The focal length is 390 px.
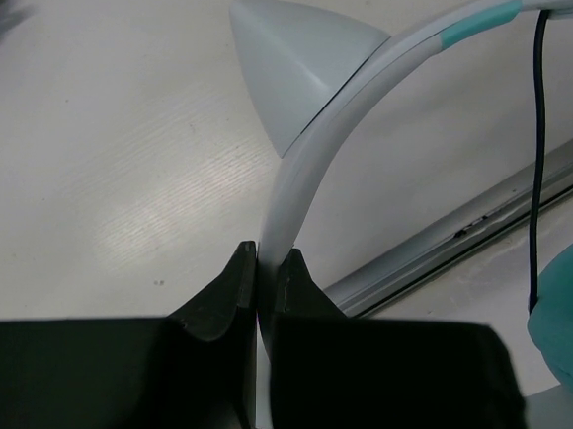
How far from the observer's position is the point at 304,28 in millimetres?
114

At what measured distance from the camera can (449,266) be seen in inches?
13.72

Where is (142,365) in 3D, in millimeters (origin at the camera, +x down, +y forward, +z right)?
(14, 36, -13)

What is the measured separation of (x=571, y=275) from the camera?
0.163 metres

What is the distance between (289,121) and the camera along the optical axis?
0.118 m

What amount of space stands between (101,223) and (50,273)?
0.217ft

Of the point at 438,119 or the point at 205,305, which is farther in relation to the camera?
the point at 438,119

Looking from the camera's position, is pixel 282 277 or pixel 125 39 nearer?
pixel 282 277

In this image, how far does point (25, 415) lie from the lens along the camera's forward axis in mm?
30

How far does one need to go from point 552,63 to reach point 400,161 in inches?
6.21

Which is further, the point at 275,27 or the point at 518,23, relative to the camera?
the point at 518,23

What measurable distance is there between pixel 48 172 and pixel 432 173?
1.113 feet

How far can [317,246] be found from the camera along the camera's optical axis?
0.349 m

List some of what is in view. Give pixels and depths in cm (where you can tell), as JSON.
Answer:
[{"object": "ear cup", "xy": [570, 315], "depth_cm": 15.7}, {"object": "cable", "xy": [537, 167]}, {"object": "headband", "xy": [308, 167], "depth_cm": 11.2}]

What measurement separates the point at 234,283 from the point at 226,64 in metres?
0.277

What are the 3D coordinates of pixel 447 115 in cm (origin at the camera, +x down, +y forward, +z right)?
(-8.7, 33.7, 14.1)

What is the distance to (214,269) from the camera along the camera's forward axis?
350 millimetres

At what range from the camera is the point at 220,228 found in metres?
0.346
